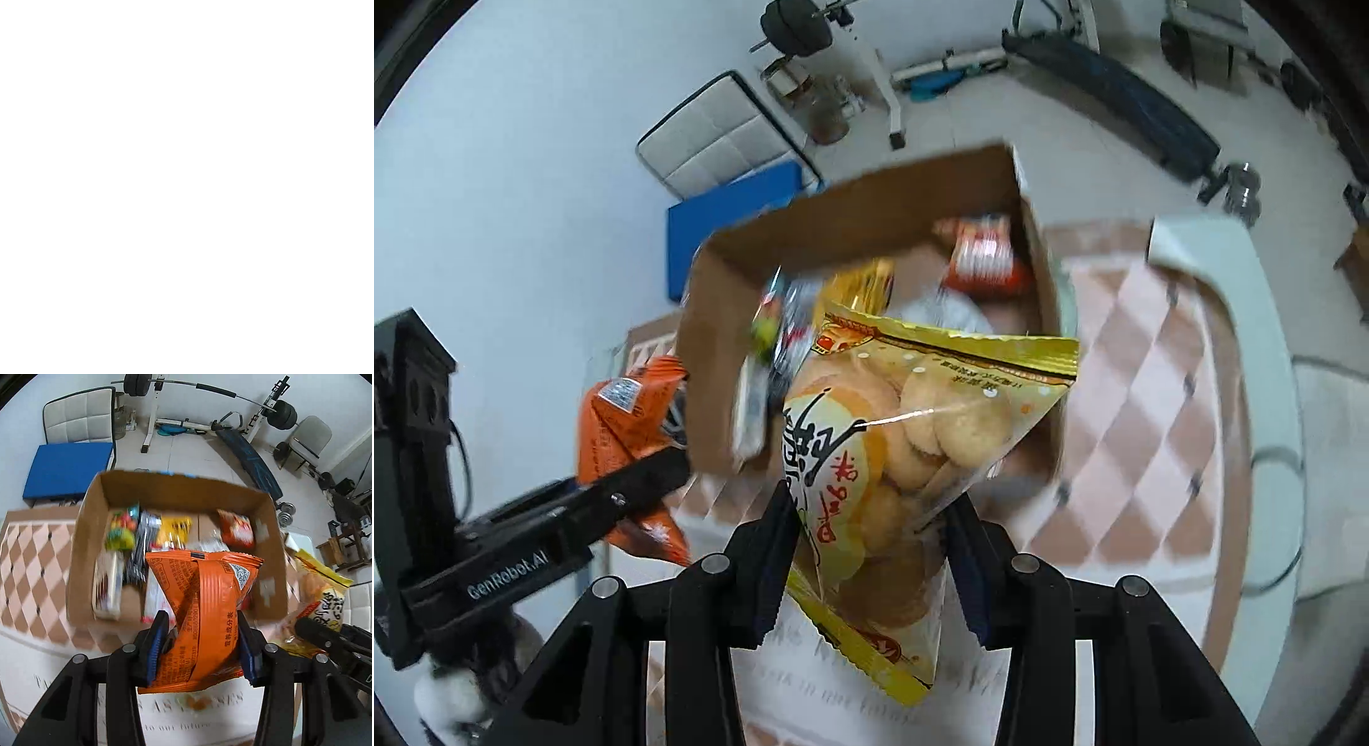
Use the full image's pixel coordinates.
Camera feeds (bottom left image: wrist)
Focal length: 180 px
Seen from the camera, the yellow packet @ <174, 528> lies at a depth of 34.1 centimeters.
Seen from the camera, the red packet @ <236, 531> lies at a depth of 33.3 centimeters.
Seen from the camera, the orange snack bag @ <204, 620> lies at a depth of 8.6 centimeters.
